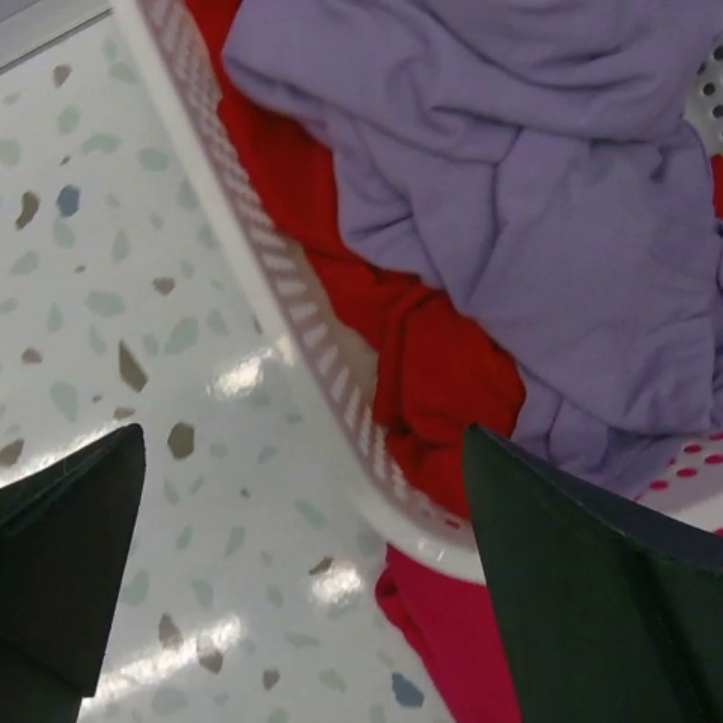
Q1. The purple cloth at (521, 164) is the destination. Which way should the white lattice basket at (722, 478) be pushed: left or right?
A1. left

Q2. Going by the picture alone, is the purple cloth at (521, 164) up or down from the white lattice basket at (722, 478)? One word.
A2. up

Q3. Is 8.8 cm forward too far, in the sense that the gripper's fingertips would go past the purple cloth at (521, 164)? Answer yes or no.
A3. no

